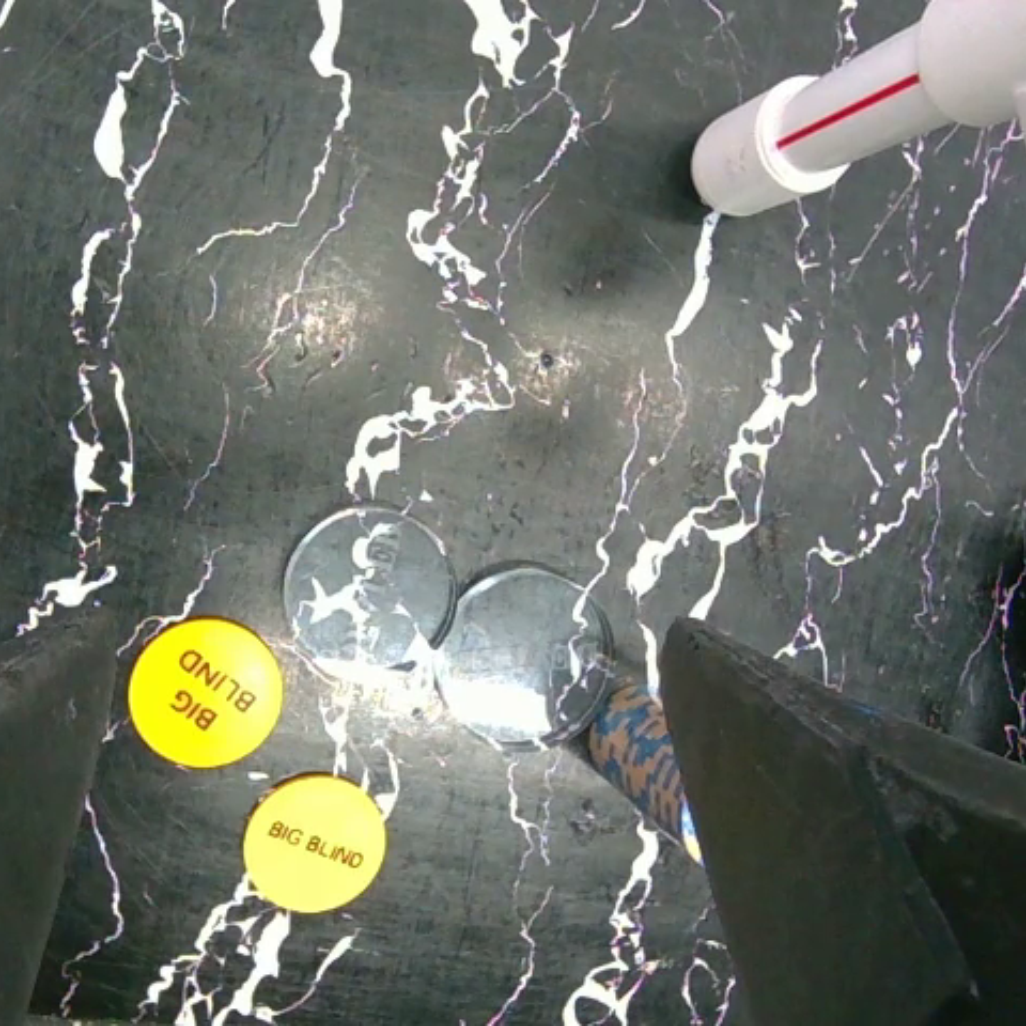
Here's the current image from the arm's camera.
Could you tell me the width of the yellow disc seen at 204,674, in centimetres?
Approximately 4.9 cm.
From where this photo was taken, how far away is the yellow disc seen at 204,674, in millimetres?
Approximately 297 mm.
